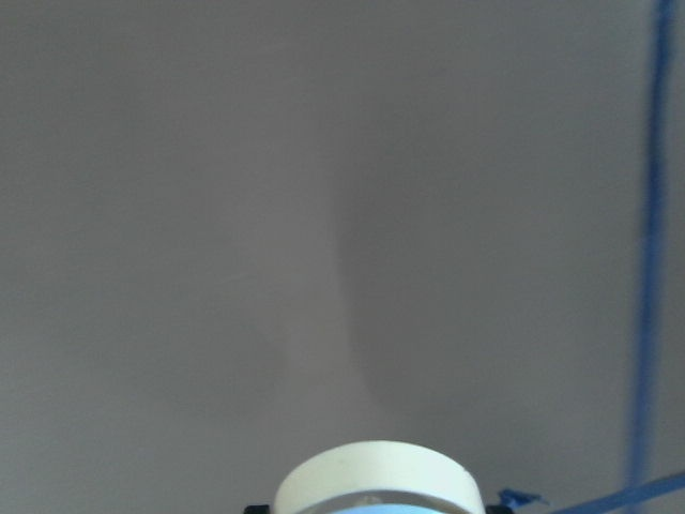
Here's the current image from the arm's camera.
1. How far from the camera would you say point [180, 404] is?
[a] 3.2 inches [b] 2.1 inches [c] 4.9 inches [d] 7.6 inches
[d]
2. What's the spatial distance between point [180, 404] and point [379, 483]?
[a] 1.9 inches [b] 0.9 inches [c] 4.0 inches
[c]
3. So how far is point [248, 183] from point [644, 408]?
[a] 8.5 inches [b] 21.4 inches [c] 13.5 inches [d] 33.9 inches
[a]
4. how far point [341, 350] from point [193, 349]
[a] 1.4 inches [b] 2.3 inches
[b]
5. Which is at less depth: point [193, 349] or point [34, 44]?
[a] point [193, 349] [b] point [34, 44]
[b]
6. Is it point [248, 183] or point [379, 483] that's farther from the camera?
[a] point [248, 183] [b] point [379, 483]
[a]
